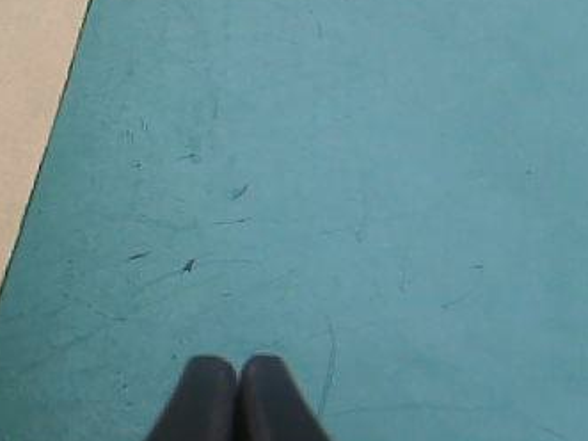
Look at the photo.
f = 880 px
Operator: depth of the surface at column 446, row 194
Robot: 0.323 m.
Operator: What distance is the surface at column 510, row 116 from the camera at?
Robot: 0.332 m.
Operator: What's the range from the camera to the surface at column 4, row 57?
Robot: 0.325 m.
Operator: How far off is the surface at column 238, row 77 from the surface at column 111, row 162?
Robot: 0.059 m.
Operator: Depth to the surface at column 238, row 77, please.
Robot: 0.332 m.
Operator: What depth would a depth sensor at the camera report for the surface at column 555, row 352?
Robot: 0.310 m.
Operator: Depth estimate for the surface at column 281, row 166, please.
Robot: 0.323 m.
